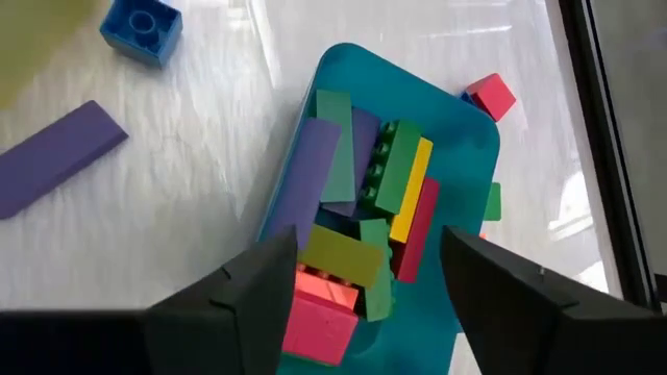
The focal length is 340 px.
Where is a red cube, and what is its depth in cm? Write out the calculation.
Location: (488, 96)
Edges: (479, 79), (506, 113)
Size in pixels = √((506 - 479)² + (113 - 79)²) = 43 px
True size ≈ 3.4 cm
Depth = focal length · true size / size in pixels = 340 · 3.4 / 43 = 26.9 cm
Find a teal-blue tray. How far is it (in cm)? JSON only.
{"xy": [474, 166], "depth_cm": 22.5}
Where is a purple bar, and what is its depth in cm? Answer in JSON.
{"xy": [57, 156], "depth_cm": 17.9}
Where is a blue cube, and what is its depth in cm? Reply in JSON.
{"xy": [141, 25], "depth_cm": 19.3}
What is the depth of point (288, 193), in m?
0.19
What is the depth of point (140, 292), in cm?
20.2
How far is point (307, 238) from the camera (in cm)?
18.7
